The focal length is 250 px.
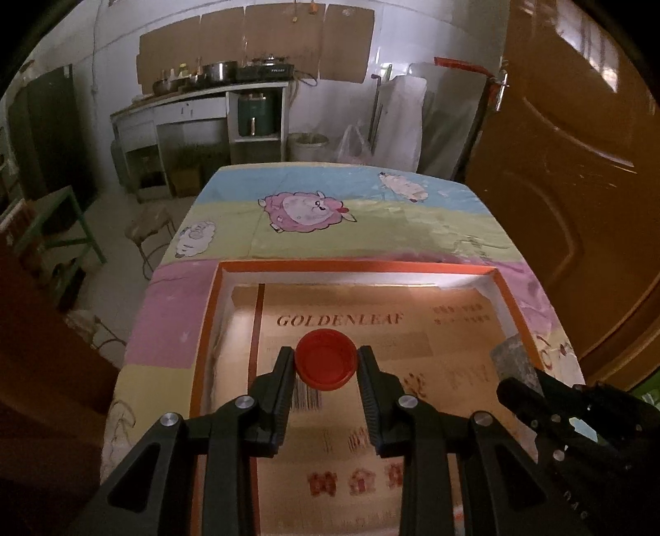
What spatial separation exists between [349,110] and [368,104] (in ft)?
0.478

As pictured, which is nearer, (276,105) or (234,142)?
(276,105)

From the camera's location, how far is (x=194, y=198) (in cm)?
146.9

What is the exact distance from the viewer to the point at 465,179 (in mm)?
930

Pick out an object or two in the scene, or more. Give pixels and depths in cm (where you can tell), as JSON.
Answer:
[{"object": "red bottle cap", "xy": [324, 360], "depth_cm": 11.5}, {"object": "kitchen counter", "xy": [206, 99], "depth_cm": 98.5}, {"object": "stool", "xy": [151, 226], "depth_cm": 86.8}, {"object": "brown wooden door", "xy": [577, 165]}, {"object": "shallow orange-rimmed cardboard tray", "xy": [354, 265], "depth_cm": 23.1}, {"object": "cartoon sheep cloth", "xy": [338, 206], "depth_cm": 34.4}]

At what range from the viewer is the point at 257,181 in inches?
15.19

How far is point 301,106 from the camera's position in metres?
1.447

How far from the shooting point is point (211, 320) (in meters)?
0.187

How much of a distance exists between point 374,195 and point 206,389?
350 millimetres

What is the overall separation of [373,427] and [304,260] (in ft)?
0.546

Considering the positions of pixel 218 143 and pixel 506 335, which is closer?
pixel 506 335

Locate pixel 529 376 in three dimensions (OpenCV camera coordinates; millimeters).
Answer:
(126, 55, 113)

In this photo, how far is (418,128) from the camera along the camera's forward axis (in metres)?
1.037

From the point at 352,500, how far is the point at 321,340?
0.122 metres

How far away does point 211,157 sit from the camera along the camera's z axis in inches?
55.37

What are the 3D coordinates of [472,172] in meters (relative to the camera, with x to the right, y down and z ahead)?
(0.598, -0.477, 0.844)

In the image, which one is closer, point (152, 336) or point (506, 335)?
point (152, 336)

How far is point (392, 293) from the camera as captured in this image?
0.806ft
